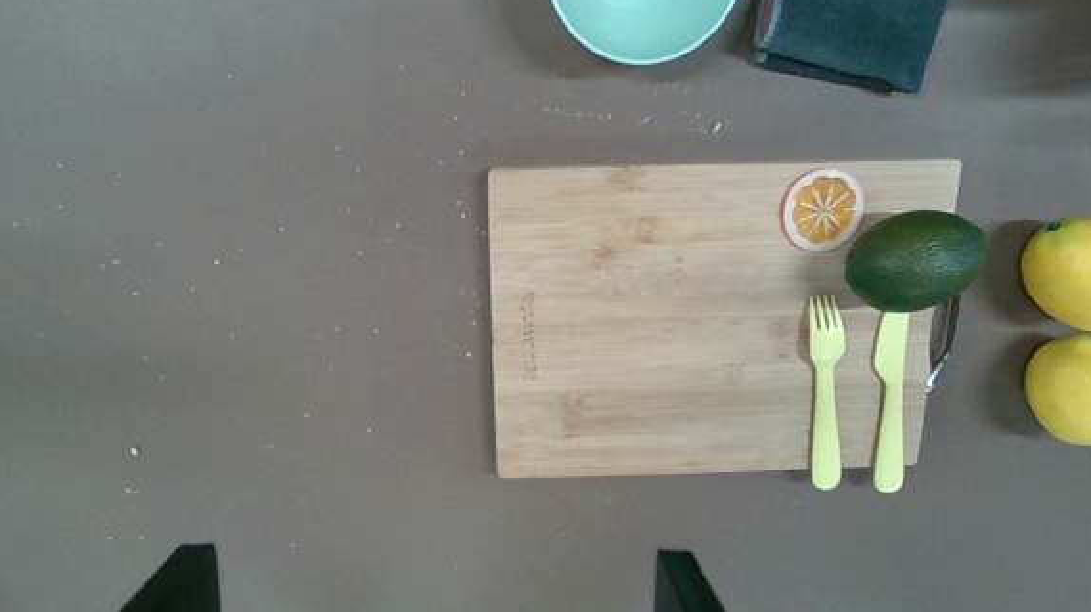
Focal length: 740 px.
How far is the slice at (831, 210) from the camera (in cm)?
51.2
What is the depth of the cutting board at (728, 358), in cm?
57.0
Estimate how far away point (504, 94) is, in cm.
51.0
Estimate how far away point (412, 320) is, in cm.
55.5
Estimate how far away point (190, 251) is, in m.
0.54
